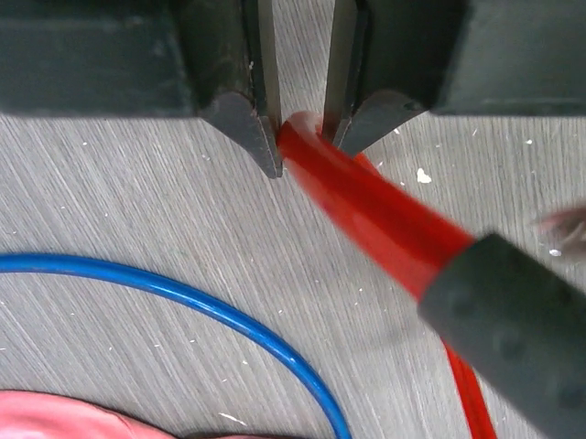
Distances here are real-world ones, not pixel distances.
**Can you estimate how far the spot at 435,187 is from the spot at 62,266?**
9.5 inches.

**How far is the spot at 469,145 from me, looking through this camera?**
8.2 inches.

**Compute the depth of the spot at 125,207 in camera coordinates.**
8.9 inches.

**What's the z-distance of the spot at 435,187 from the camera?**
8.6 inches.

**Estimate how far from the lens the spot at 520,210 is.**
8.8 inches.

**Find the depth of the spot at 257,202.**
8.8 inches.

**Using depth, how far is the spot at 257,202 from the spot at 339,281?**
3.0 inches.

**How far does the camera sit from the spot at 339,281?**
9.6 inches.

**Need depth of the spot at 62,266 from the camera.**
9.1 inches.

